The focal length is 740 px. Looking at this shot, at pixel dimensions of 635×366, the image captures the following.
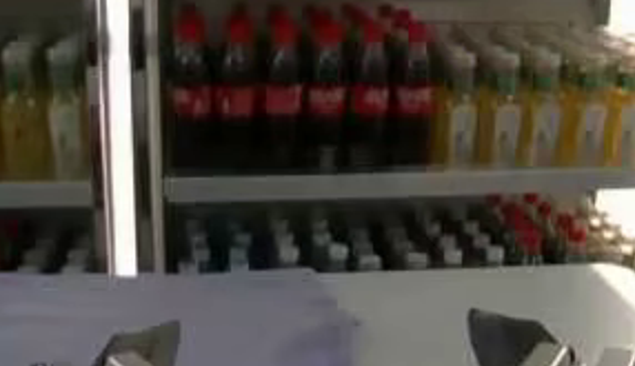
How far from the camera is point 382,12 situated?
1345mm

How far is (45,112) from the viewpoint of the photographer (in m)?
1.11

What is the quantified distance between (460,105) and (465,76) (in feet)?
0.15

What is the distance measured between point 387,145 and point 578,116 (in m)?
0.32

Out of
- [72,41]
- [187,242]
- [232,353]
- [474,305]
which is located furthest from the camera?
[187,242]

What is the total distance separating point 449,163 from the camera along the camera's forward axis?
1209 mm

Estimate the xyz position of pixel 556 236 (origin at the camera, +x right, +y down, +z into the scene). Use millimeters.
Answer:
(413, 92, 1279)

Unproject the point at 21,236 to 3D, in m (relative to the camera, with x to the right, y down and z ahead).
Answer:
(-0.512, 0.092, 1.265)

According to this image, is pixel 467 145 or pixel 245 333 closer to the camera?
pixel 245 333

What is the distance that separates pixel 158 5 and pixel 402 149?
1.460 ft

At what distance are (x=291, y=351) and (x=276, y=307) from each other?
0.07 meters

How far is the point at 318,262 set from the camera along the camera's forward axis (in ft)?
4.04

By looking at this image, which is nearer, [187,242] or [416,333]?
[416,333]

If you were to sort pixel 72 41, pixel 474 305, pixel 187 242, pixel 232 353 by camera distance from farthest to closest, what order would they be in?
pixel 187 242
pixel 72 41
pixel 474 305
pixel 232 353

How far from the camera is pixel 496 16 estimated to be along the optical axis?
4.966 feet

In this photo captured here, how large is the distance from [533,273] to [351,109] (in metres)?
0.57

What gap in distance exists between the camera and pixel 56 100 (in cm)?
109.3

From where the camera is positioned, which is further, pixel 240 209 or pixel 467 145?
pixel 240 209

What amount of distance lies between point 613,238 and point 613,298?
784 millimetres

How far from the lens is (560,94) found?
1.21 metres

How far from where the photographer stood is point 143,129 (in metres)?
1.05

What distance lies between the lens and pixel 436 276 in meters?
0.64

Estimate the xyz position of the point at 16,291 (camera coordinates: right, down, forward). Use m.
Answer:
(-0.242, 0.087, 0.589)
